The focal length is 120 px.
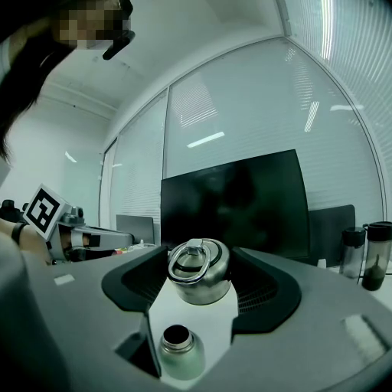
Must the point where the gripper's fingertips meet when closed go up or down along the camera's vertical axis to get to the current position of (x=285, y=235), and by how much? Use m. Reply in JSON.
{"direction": "down", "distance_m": 0.074}

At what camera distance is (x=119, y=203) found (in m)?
1.284

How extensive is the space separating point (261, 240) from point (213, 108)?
79.1 cm

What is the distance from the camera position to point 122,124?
5.287ft

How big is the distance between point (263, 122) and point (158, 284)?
697 millimetres

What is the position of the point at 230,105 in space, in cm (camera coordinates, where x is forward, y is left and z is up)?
(57.5, -20.5, 55.1)

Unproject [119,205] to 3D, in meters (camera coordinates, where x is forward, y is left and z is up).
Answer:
(1.280, 0.949, -0.123)

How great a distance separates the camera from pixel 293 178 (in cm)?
28.8

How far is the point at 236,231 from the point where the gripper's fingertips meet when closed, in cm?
30.5

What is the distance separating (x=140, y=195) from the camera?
3.270ft

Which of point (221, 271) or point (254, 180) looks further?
point (254, 180)

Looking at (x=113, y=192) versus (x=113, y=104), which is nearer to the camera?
(x=113, y=192)

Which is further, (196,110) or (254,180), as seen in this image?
(196,110)

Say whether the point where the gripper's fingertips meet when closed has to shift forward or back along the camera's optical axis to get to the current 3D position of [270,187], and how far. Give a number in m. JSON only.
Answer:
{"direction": "forward", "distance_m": 0.217}

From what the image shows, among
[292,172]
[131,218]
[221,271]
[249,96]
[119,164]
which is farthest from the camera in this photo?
[119,164]

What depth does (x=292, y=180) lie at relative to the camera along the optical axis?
0.291m

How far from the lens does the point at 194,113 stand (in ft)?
2.402

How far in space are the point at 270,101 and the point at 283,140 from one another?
25.7 centimetres

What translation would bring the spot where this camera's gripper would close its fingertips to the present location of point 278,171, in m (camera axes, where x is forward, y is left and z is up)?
(0.208, -0.267, 0.125)

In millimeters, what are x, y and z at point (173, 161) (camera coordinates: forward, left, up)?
(797, 163, 249)

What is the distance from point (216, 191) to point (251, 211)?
148mm

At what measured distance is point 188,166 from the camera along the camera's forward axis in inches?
28.14

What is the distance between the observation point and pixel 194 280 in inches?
2.65

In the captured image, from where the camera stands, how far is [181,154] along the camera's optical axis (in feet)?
2.496

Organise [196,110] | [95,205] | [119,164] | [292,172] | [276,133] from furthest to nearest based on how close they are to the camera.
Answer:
[95,205]
[119,164]
[196,110]
[276,133]
[292,172]

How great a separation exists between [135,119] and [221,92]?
4.391 feet

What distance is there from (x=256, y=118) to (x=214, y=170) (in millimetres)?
396
